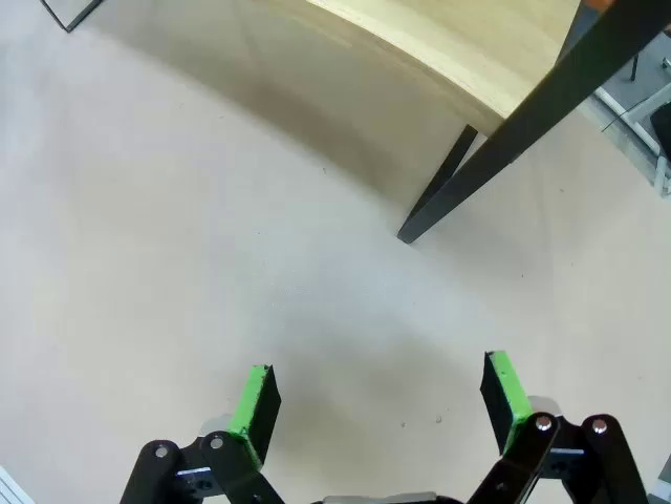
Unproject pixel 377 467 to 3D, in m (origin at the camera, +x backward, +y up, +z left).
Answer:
(-0.217, -0.130, -0.032)

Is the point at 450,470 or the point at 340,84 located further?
the point at 340,84

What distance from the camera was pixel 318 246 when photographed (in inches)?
9.22

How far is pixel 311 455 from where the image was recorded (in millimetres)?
218

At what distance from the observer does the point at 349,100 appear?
9.73 inches

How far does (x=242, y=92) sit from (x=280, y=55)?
0.042 m

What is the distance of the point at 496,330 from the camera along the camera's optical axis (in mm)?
228

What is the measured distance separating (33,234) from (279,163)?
0.665 feet

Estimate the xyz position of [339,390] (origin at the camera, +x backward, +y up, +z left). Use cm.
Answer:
(-22.3, -7.7, -0.7)

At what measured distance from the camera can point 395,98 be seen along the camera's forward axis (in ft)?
0.812

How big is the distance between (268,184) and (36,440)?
0.275 metres

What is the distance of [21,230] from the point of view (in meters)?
0.235

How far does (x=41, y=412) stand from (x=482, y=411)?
32.2 centimetres

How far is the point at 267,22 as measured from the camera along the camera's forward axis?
0.257 m

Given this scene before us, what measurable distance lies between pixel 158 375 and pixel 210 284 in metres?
0.070

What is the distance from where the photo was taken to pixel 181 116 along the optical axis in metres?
0.246

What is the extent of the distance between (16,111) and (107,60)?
4.30 inches

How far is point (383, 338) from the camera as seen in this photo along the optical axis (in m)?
0.227

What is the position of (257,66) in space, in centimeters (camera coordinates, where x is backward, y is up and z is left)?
(-25.1, 14.3, 5.1)
